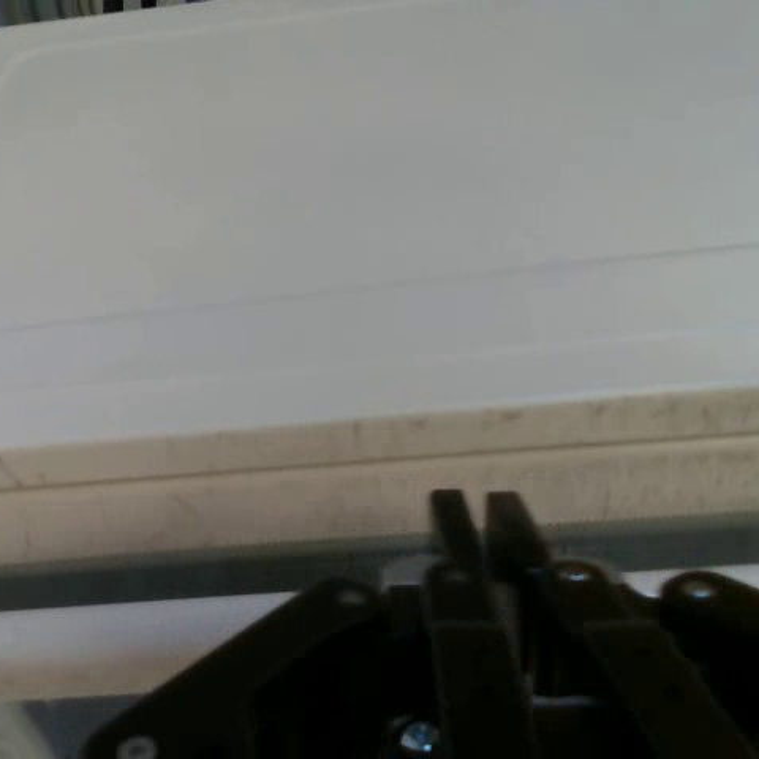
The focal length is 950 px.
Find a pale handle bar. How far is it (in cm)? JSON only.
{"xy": [37, 641], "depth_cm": 22.8}
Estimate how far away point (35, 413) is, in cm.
26.7
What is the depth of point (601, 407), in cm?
24.4
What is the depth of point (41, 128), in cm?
40.2
